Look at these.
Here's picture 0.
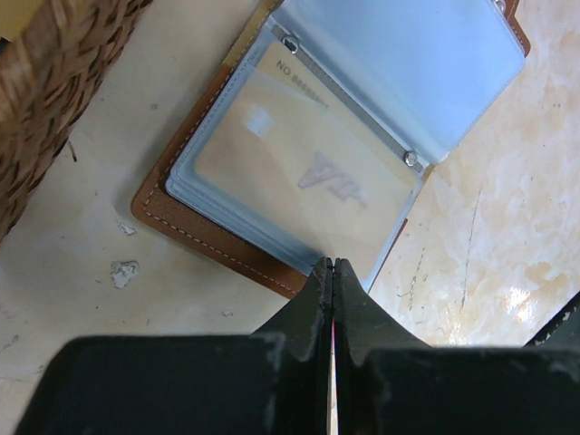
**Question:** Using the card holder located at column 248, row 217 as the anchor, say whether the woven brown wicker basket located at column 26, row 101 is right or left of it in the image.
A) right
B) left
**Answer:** B) left

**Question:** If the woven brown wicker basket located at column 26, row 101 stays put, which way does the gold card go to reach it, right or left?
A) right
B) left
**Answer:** B) left

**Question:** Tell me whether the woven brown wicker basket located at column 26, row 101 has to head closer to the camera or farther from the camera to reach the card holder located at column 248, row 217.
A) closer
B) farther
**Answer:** B) farther

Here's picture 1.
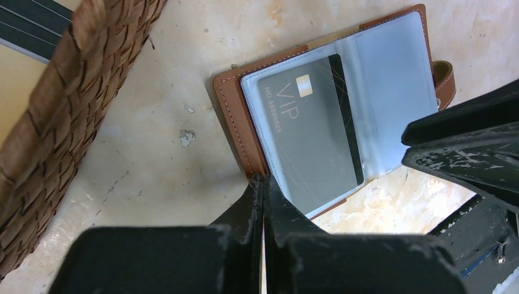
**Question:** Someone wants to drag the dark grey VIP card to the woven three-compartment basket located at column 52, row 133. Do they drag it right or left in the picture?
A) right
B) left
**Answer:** B) left

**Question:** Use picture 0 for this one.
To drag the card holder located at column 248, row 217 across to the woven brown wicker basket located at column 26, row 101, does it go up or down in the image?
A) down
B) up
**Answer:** B) up

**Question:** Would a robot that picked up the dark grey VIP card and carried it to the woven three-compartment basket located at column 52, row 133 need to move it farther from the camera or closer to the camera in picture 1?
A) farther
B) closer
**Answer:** B) closer

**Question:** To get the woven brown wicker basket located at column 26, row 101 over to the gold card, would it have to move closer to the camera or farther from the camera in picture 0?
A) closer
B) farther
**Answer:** B) farther

